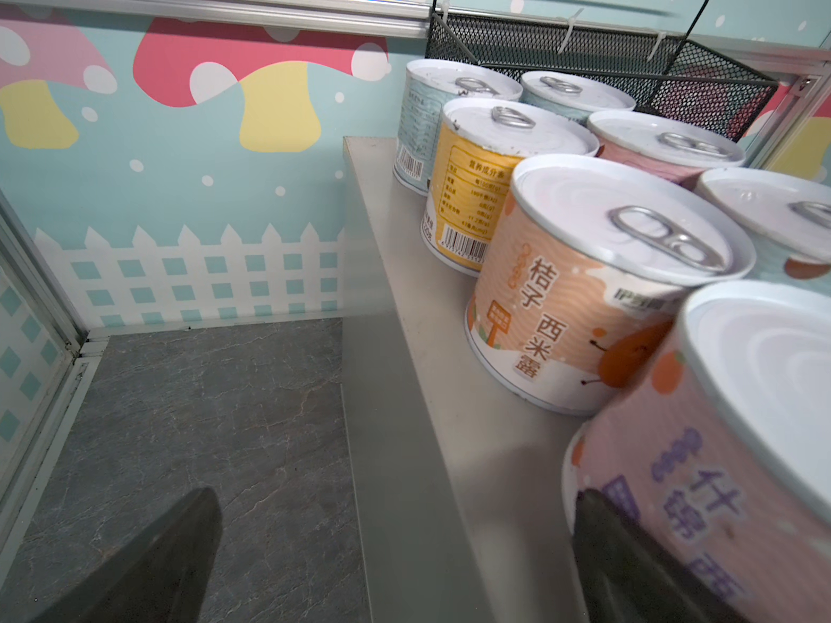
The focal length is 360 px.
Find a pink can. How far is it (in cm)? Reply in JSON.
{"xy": [741, 450], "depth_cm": 6.2}
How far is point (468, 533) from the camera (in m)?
0.101
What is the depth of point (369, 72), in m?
0.460
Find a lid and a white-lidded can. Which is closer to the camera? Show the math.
Lid: at (620, 213), depth ≈ 11.7 cm
White-lidded can: at (464, 211), depth ≈ 17.2 cm
Compare the depths: 11.7 < 17.2
Answer: lid
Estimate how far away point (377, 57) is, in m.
0.451
